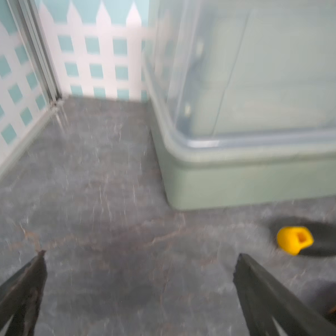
The distance separating point (x=264, y=261) and the green toolbox at (x=276, y=163) is roughly 10.5 centimetres.
The green toolbox at (x=276, y=163) lies at roughly 17.2 centimetres from the camera.
Looking through the camera, point (x=20, y=255) is about 18.4 centimetres away.
The real-world distance between point (x=24, y=241) and point (x=147, y=119) is approximately 26.7 centimetres.
A string stretched from point (x=236, y=33) to point (x=278, y=150) would measure 8.1 centimetres.
Looking at point (x=278, y=150) and point (x=42, y=216), the one further back is point (x=42, y=216).
As the crow flies, point (x=20, y=255) to point (x=42, y=216) is 4.4 centimetres.
Of point (x=24, y=241) and point (x=236, y=33), the camera is farther from point (x=24, y=241).
